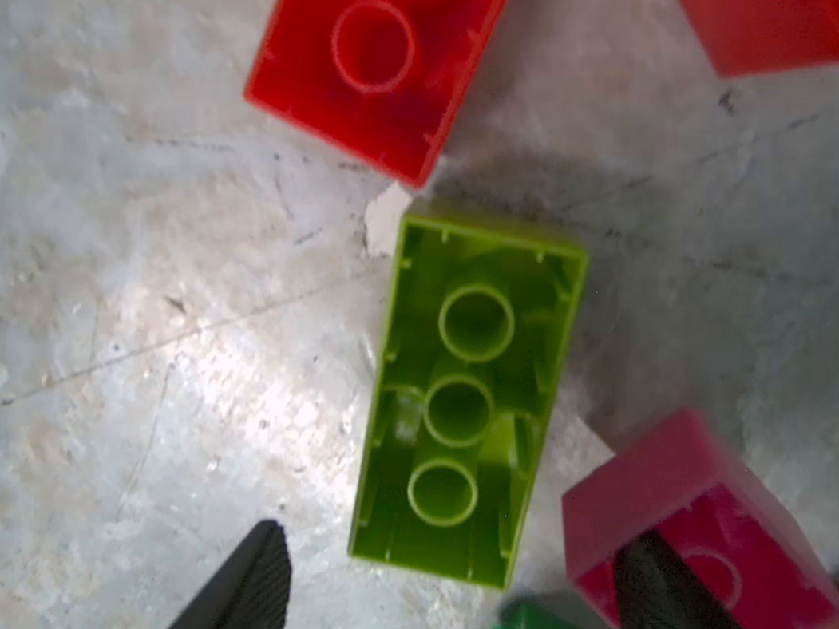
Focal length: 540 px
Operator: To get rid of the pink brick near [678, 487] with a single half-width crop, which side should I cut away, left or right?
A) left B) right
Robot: B
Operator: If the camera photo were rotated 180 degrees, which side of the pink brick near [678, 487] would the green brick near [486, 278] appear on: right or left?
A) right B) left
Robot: A
